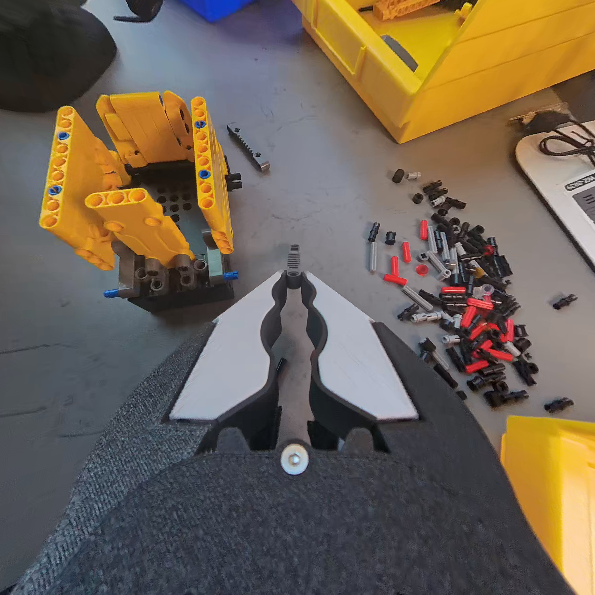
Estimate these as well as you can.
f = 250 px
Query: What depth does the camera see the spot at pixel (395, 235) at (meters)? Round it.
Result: About 0.19 meters.
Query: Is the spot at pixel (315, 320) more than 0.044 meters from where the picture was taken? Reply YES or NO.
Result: YES.
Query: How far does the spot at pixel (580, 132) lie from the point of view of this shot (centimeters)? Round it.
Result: About 23 centimeters.
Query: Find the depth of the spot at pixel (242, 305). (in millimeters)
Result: About 104 millimeters.
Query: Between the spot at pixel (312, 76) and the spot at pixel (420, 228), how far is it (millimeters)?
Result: About 192 millimeters.
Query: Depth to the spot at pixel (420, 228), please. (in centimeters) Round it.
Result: About 20 centimeters.
